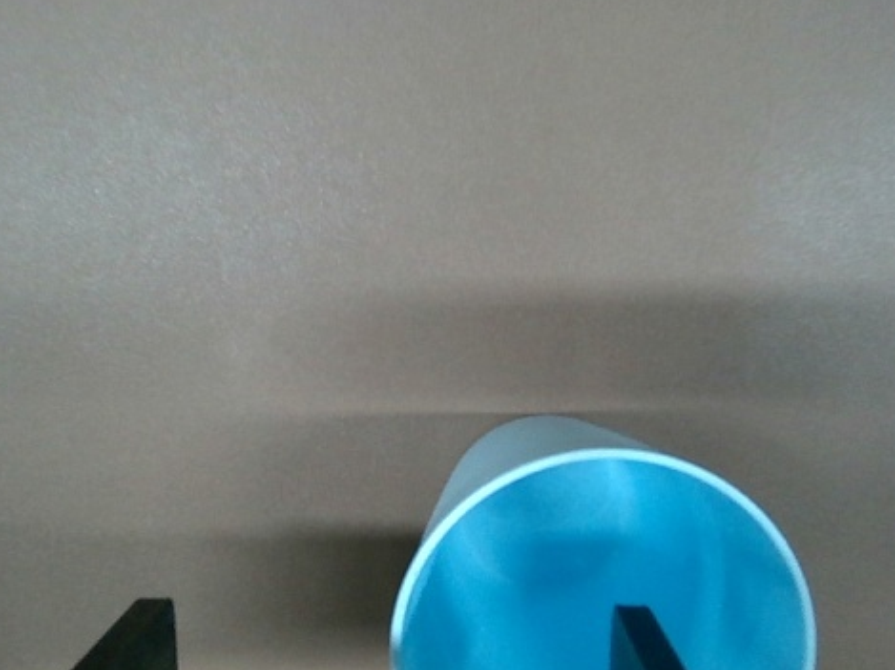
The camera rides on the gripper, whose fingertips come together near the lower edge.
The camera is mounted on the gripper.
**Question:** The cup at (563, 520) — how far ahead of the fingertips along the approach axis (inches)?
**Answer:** Around 2.0 in.

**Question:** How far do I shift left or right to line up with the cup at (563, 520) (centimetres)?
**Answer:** Right by 4.6 cm.

